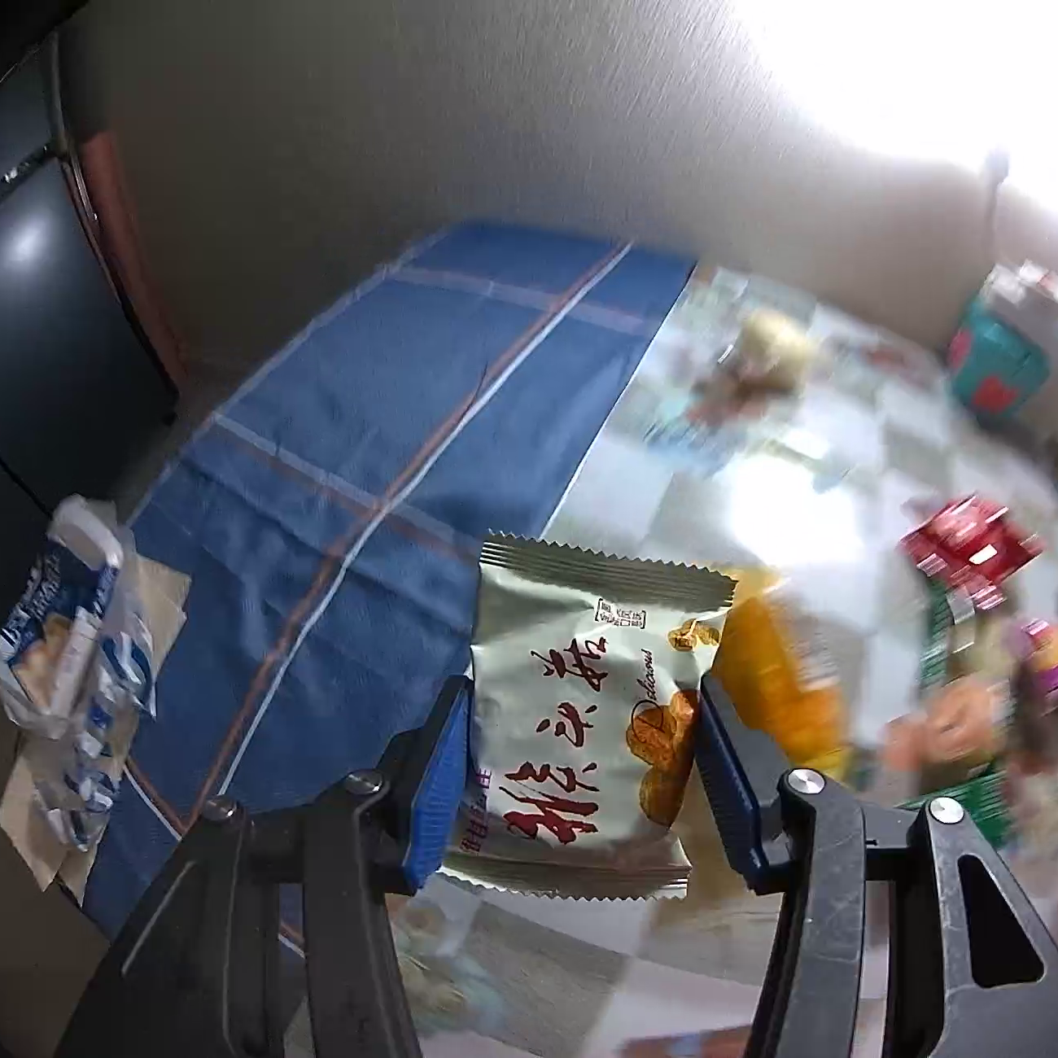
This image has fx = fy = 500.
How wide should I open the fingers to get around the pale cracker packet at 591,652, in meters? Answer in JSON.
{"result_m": 0.048}
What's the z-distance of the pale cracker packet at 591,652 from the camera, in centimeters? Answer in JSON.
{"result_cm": 10.8}
